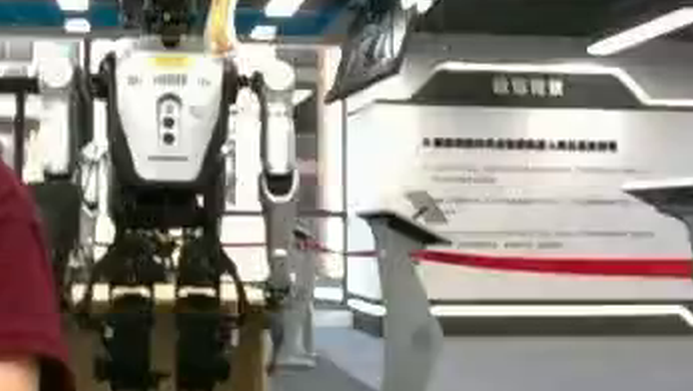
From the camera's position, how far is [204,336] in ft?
7.169

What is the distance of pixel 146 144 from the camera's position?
6.258 feet

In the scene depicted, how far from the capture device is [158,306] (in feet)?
7.123

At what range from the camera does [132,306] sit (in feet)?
7.023
